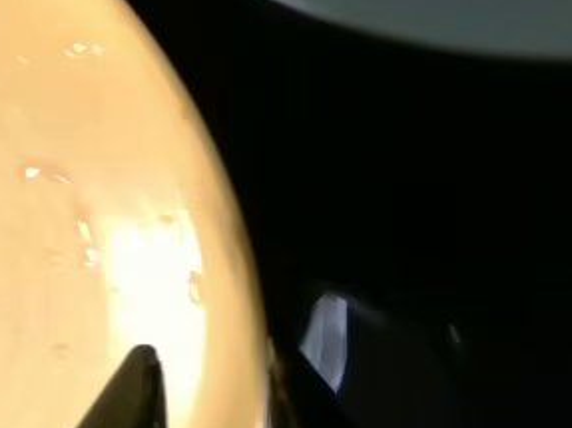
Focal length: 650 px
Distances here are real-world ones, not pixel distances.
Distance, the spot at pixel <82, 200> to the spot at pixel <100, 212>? 0.4 cm
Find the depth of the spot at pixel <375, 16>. 9.5 cm
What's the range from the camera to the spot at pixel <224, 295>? 11.6 cm
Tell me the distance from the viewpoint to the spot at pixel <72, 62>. 10.9 cm
